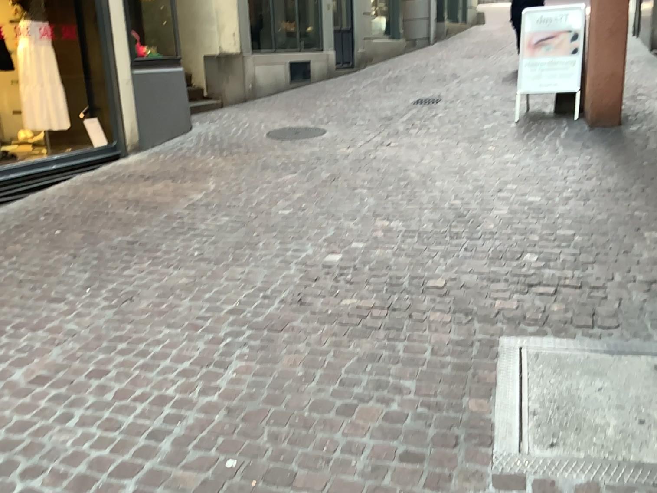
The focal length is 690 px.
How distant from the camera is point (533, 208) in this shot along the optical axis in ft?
15.7

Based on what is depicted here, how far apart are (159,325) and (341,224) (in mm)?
1753

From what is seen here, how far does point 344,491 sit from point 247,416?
0.60m

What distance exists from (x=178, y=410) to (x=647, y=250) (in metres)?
2.74

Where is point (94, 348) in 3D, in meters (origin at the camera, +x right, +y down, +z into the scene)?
(-1.13, 0.49, 3.29)

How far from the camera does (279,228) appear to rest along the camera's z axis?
4.92 meters

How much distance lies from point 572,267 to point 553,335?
812mm

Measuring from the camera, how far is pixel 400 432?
245cm

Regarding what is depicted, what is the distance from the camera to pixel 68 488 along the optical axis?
7.44 feet

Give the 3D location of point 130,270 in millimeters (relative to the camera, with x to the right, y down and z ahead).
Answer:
(-1255, 150, 4333)

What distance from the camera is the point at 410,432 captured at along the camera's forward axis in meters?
2.45

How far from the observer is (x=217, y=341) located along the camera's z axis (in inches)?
129

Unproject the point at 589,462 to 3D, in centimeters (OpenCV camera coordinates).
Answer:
(84, 69, 223)

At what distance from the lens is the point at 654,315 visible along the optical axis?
3.20 meters

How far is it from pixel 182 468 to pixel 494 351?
4.66 ft

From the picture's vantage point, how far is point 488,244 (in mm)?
4216

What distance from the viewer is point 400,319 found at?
3.36 m
